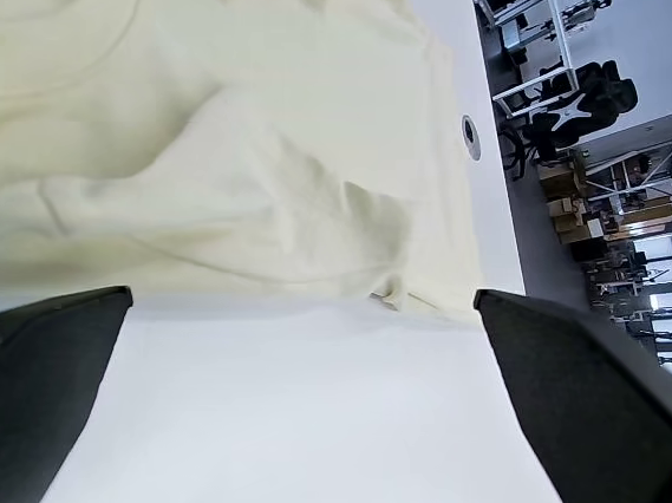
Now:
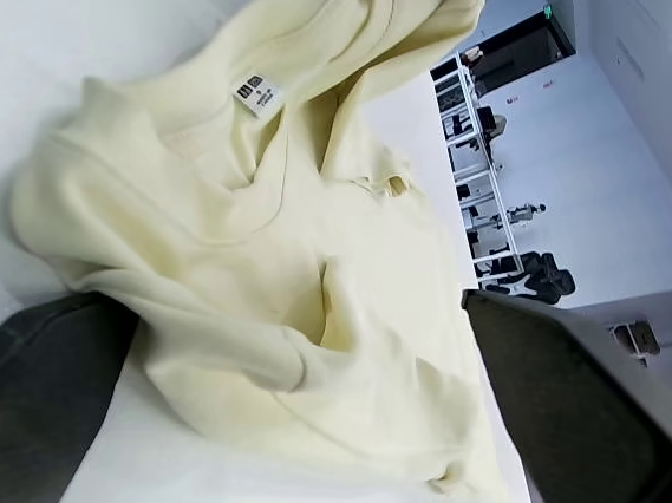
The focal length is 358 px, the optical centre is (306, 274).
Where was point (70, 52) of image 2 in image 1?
out of view
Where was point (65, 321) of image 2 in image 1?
on the gripper
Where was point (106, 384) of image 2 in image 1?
on the gripper
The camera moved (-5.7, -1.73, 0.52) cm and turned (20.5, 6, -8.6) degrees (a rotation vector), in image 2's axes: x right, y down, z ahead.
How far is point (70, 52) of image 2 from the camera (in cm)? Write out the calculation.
Same point in image 1: out of view, so can't triangulate
Depth ≈ 10.7 cm
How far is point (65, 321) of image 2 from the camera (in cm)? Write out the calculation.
Same point in image 1: it moves with the camera, so can't triangulate
Depth ≈ 6.5 cm
